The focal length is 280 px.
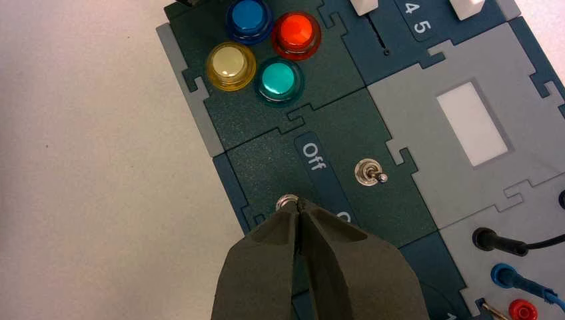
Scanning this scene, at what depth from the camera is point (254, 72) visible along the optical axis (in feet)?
0.607

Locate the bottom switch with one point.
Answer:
(286, 199)

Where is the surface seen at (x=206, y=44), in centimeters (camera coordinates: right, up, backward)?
(-4.8, 8.0, -19.1)

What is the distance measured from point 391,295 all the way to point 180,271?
0.484 ft

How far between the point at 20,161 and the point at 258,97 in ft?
0.562

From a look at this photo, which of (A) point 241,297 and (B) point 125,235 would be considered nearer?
(A) point 241,297

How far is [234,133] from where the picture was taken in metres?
0.184

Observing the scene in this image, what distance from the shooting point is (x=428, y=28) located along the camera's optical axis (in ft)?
0.598

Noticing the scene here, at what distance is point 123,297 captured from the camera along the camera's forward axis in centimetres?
18.2

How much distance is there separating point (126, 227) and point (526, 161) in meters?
0.256

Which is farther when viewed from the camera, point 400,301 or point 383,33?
point 383,33

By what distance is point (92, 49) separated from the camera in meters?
0.200

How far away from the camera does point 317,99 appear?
182 millimetres

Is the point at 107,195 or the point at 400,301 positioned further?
the point at 107,195

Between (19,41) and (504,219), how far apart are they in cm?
35.0

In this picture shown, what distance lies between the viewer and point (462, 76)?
0.179 meters

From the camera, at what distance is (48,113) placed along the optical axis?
0.198 metres

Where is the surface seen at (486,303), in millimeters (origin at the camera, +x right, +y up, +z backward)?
(124, -85, -167)
